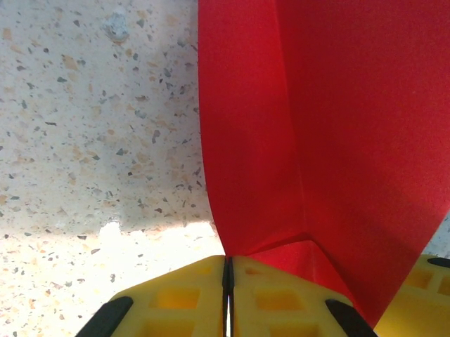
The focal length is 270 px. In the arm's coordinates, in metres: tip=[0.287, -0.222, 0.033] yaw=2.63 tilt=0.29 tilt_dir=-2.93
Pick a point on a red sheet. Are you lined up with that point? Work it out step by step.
Red sheet: pixel (325, 94)
Spot straight below the gripper: (219, 242)
Gap right in the picture ≈ 0.039 m
Gap up in the picture ≈ 0.057 m
Picture right, in the arm's axes = (cos(yaw), sin(yaw)) = (cos(2.63), sin(2.63)) = (-0.872, 0.490)
Picture up, in the arm's axes = (-sin(yaw), cos(yaw)) = (-0.490, -0.872)
Move = gap right * picture right + gap up * picture up = 0.039 * (-0.872, 0.490) + 0.057 * (-0.490, -0.872) = (-0.062, -0.031) m
Target = tip + move = (0.287, -0.222) + (-0.062, -0.031) = (0.225, -0.253) m
Distance to move = sqrt((-0.062)^2 + (-0.031)^2) = 0.069 m
Lined up (within 0.02 m)? 0.069 >= 0.02, so no
